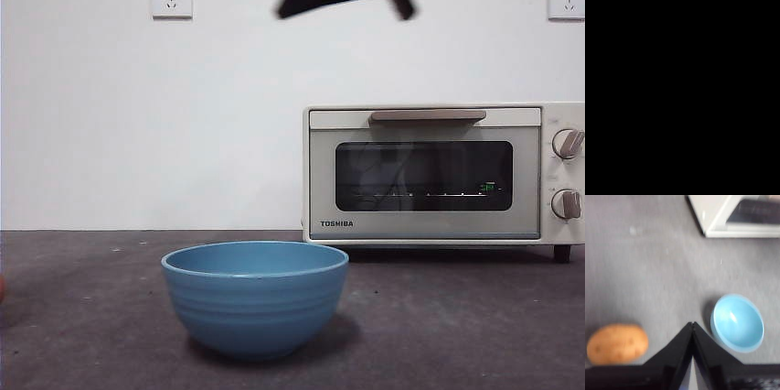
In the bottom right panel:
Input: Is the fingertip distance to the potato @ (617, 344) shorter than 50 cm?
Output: Yes
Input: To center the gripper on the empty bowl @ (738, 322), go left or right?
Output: For the empty bowl @ (738, 322), it's right.
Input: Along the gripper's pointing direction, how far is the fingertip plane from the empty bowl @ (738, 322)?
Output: Approximately 28.8 cm.
